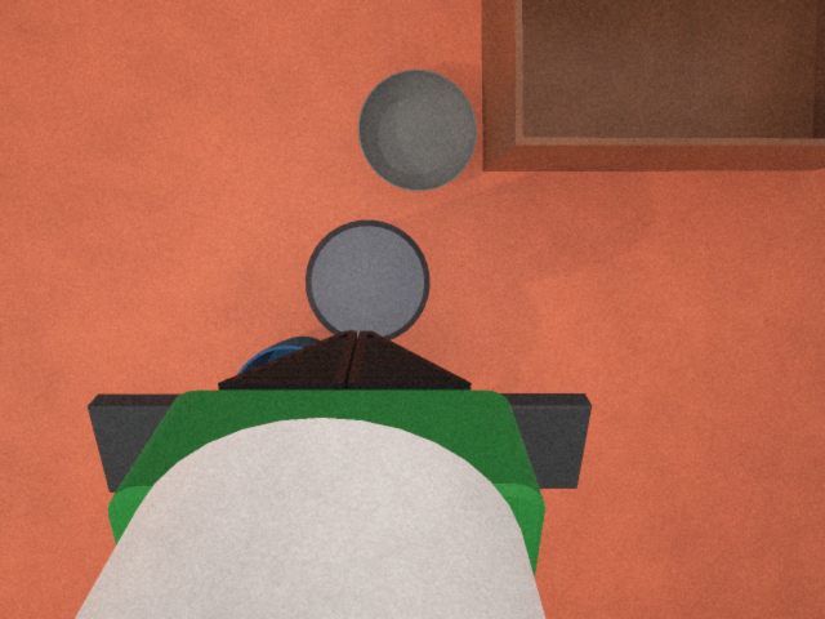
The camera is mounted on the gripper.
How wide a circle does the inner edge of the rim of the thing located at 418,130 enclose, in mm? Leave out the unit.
86
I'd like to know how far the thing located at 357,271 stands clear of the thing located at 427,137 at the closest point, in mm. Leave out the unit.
36
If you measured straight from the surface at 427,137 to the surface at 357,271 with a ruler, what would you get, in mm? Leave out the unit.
159
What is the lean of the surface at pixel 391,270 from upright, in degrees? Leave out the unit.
90
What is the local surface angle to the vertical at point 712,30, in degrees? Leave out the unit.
90
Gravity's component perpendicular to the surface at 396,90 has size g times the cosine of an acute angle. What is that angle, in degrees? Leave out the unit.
46
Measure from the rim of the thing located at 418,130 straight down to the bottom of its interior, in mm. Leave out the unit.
17
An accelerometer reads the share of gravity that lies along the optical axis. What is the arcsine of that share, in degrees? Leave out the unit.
83
